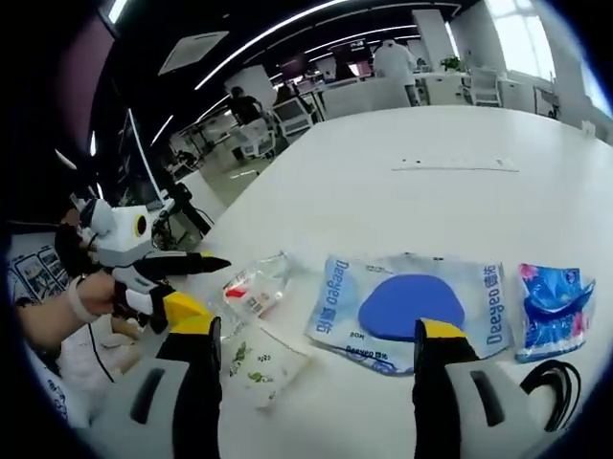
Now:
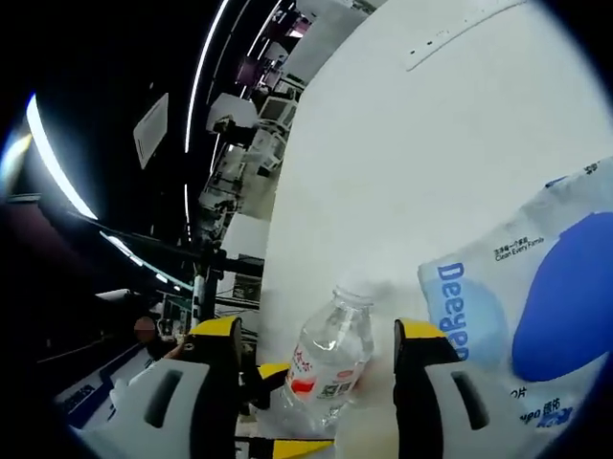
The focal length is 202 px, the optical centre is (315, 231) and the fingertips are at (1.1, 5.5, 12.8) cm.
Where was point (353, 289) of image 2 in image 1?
[293, 253]
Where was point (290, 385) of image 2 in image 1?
[225, 293]
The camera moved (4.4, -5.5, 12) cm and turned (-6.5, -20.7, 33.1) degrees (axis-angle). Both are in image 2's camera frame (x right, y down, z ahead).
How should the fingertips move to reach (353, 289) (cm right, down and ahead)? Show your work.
Match in image 1: (293, 253)
Lens distortion: small
Without the rotation = (293, 253) rotated by (6.5, 20.7, -33.1) degrees = (373, 219)
Disparity in y = 219 - 289 = -70 px
Pixels from centre = 219 - 231 = -12 px
Depth = (focal length * move down - pixels from centre * move ahead) / disparity = (202 * (-5.5) - (-12) * 12) / (-70) = (-1111 - (-144)) / (-70) = -967 / (-70) = 13.8 cm
Right of the camera ~ 2.7 cm
Down from the camera ~ 4.1 cm
Offset = (right, down, depth) - fingertips = (2.7, 4.1, 13.8) - (1.1, 5.5, 12.8) = (1.6, -1.4, 1.0) cm
Between the fingers? maybe
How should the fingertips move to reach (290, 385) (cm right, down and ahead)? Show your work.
Match in image 1: (225, 293)
Lens distortion: too large to triangulate
Estimated depth ~ 13.3 cm
Right of the camera ~ -2.1 cm
Down from the camera ~ 13.0 cm
Offset = (right, down, depth) - fingertips = (-2.1, 13.0, 13.3) - (1.1, 5.5, 12.8) = (-3.2, 7.5, 0.5) cm
Between the fingers? no
